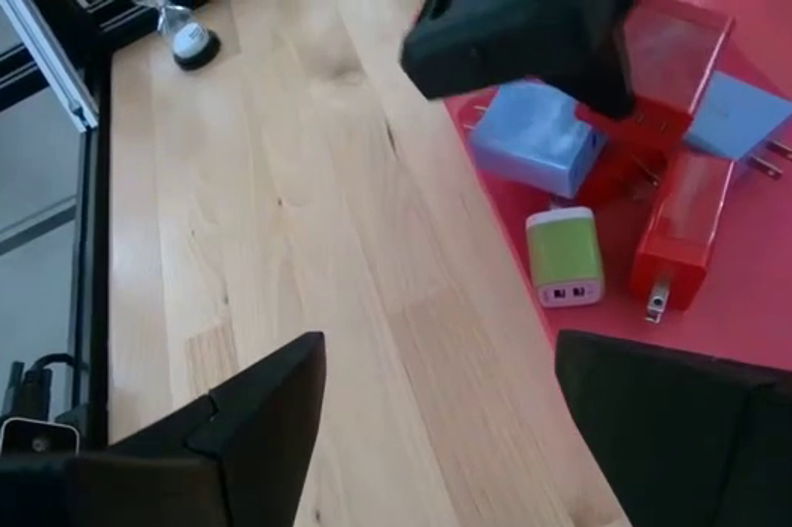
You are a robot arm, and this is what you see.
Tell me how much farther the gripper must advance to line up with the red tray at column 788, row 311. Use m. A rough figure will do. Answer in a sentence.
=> The approach depth from the fingertips to the red tray at column 788, row 311 is about 0.10 m.
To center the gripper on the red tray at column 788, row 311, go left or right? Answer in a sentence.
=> In this image, the red tray at column 788, row 311 sits on the gripper's right.
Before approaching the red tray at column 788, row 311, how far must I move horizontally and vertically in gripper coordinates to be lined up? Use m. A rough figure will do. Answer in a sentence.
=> It's 0.16 m to the right and 0.04 m down in the gripper's frame.
